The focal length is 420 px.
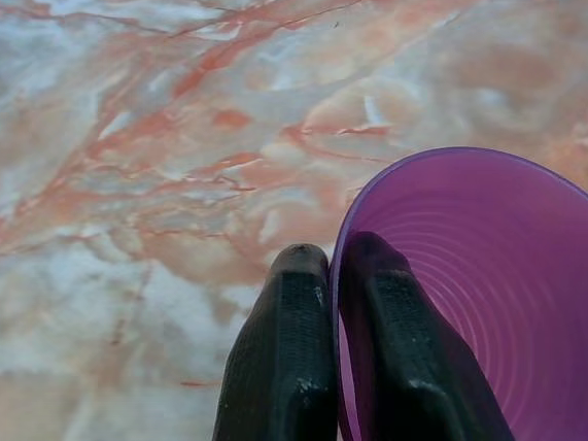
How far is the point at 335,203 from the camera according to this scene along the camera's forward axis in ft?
0.734

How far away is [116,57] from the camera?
338 mm

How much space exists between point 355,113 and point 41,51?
0.924ft

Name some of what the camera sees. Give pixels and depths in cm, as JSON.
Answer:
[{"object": "purple cup", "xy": [503, 290], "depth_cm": 12.2}]

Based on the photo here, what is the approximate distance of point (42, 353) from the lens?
0.192 m

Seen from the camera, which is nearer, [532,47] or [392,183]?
[392,183]

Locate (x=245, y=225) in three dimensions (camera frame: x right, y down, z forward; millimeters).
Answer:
(-25, 3, 222)

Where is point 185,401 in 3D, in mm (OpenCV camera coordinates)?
(-45, 75, 172)

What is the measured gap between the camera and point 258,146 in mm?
257

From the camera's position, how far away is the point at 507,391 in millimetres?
115

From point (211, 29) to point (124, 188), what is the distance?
0.172 meters

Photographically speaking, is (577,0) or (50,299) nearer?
(50,299)

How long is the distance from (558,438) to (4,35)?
0.486 m

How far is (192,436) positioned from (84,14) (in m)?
0.387

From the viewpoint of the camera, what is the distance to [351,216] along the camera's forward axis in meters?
0.098

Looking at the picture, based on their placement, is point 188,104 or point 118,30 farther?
point 118,30

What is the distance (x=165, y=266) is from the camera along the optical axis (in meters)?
0.213

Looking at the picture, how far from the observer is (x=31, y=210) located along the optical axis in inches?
9.76
